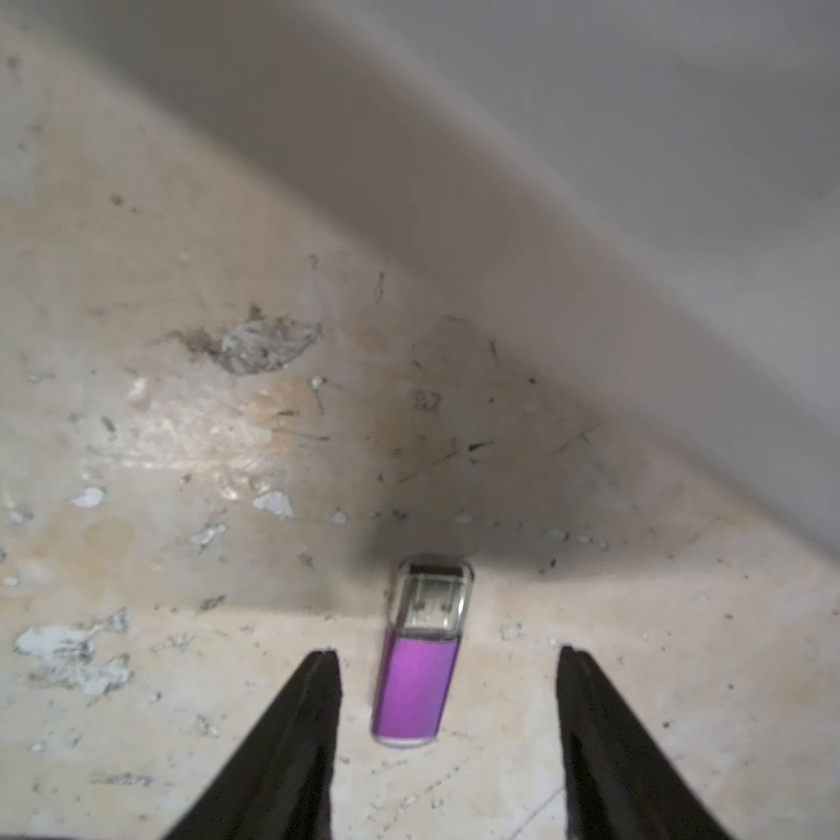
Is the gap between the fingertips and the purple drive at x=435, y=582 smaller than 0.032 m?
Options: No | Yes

Yes

